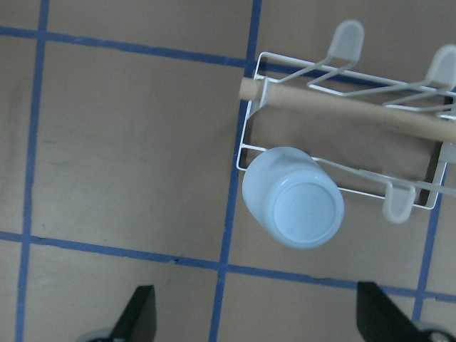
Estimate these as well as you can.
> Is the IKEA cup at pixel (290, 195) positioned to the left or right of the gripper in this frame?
right
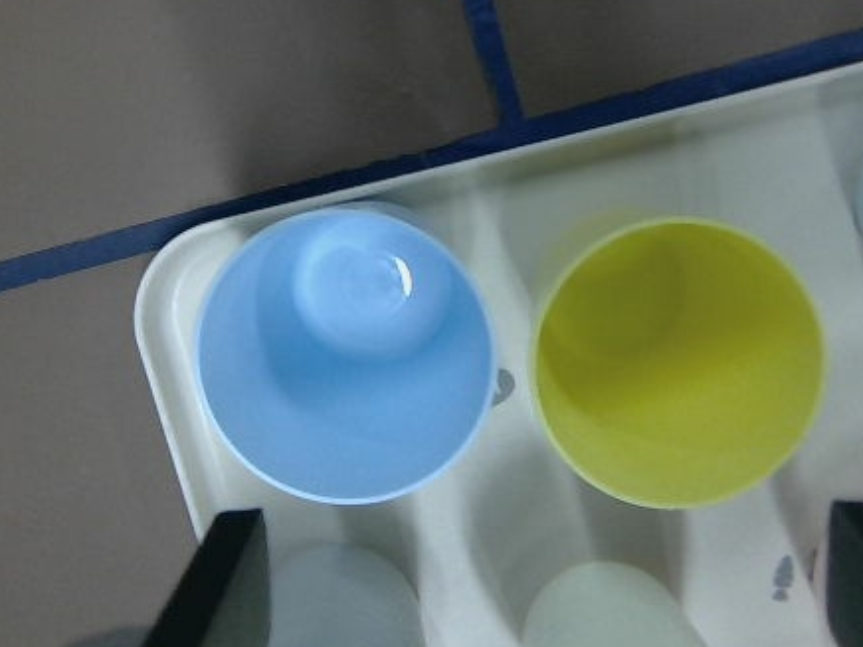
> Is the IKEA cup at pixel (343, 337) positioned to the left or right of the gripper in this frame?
left
